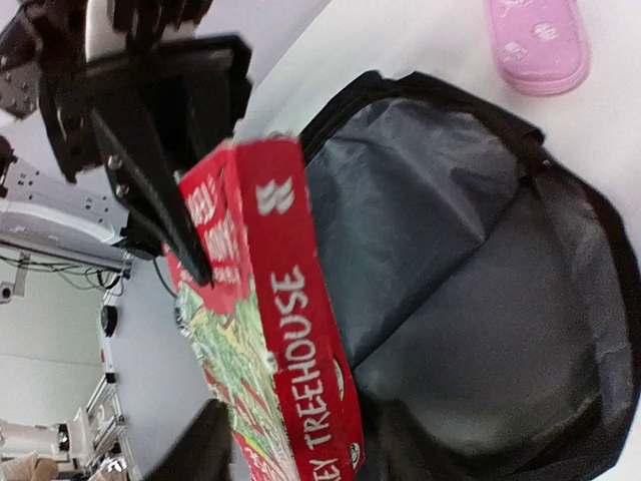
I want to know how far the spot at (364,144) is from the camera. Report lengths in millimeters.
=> 295 mm
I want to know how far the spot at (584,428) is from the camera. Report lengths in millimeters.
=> 173 mm
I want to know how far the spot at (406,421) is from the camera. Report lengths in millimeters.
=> 77 mm
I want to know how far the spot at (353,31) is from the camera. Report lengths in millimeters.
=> 476 mm
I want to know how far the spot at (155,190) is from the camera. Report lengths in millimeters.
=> 113 mm
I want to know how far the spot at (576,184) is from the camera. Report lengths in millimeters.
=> 211 mm
